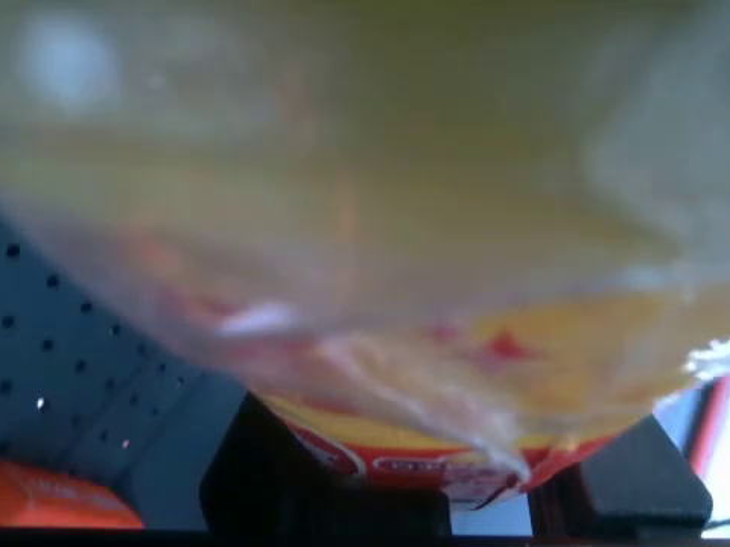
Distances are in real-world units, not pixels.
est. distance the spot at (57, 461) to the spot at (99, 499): 3 cm
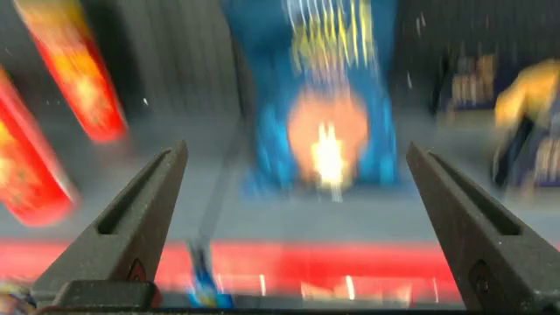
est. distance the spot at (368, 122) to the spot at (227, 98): 29 cm
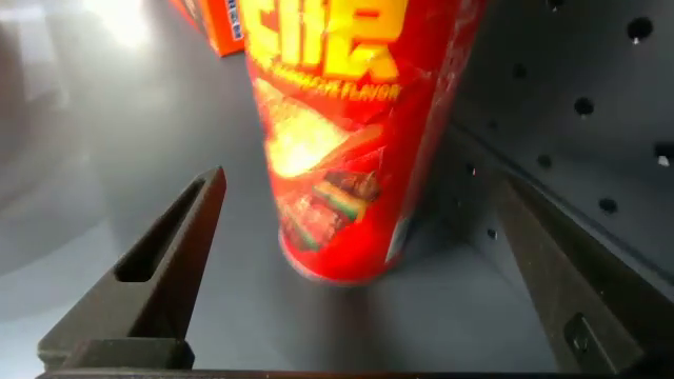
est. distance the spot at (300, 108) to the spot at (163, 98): 23 cm
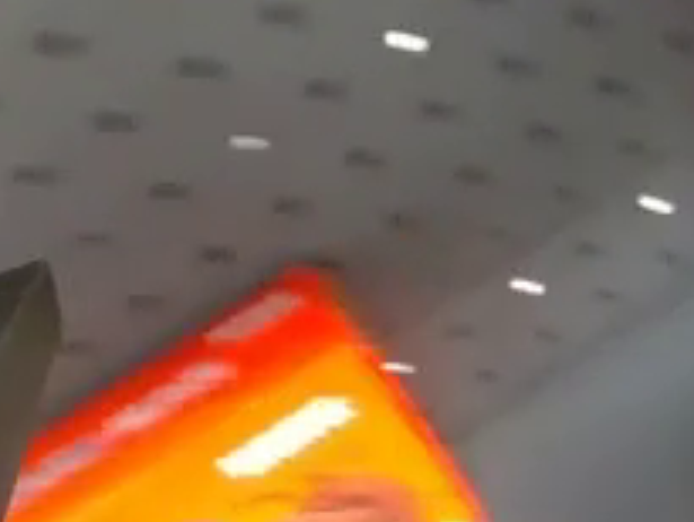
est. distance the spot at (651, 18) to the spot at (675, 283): 10 cm
